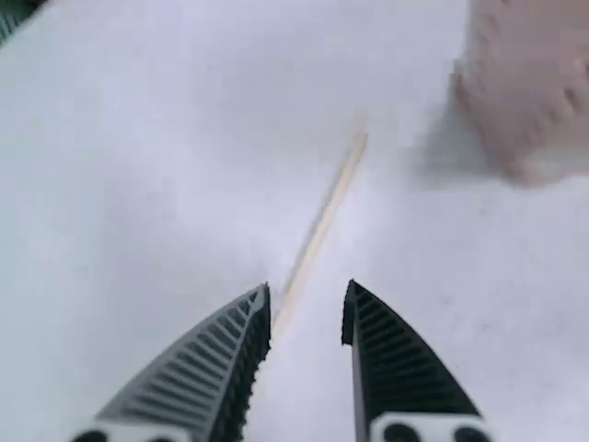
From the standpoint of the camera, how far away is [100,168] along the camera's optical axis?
0.902 ft

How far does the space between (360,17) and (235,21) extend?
0.073 m

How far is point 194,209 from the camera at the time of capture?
253 millimetres

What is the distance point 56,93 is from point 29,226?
0.096m

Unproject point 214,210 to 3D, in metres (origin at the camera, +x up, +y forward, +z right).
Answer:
(0.007, 0.248, -0.048)

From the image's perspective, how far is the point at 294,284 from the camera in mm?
234

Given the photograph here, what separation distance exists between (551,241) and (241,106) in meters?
0.174

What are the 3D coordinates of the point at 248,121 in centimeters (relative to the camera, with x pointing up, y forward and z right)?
(5.8, 23.8, -2.7)

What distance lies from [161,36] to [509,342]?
0.258 metres

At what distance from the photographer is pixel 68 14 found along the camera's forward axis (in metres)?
0.278

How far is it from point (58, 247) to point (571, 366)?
312mm

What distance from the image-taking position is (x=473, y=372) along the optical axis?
0.668 feet

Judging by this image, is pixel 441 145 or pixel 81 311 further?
pixel 81 311

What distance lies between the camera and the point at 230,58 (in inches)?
9.48

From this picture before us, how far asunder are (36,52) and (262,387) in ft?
0.894

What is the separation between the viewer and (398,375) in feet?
0.297

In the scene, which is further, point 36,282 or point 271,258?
point 36,282

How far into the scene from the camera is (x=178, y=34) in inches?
9.93

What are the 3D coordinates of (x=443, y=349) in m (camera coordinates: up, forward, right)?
(-0.064, 0.211, 0.074)

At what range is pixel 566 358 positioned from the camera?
192mm
